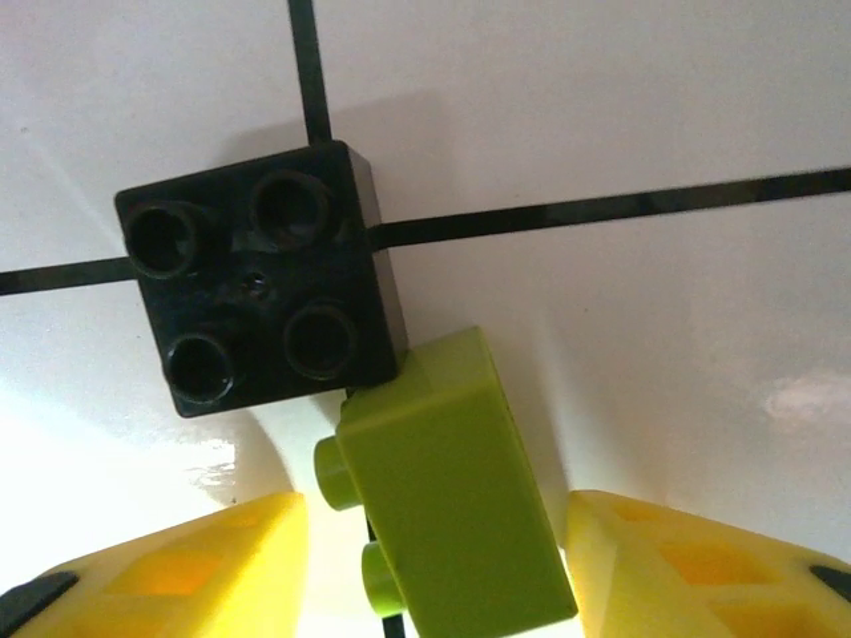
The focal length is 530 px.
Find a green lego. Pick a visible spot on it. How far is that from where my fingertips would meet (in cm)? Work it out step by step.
Where the fingertips would meet: pixel (436, 518), depth ≈ 9.3 cm
Green lego: pixel (423, 451), depth ≈ 6.5 cm
Forward = object depth - fingertip depth = 6.5 - 9.3 = -2.8 cm
Right of the fingertips ≈ -0.2 cm
Down from the fingertips ≈ -1.9 cm
Distance = √(forward² + right² + down²) = √((-2.8)² + (-0.2)² + (-1.9)²) = 3.4 cm
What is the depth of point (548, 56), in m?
0.08
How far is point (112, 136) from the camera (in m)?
0.08
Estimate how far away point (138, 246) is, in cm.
6.8
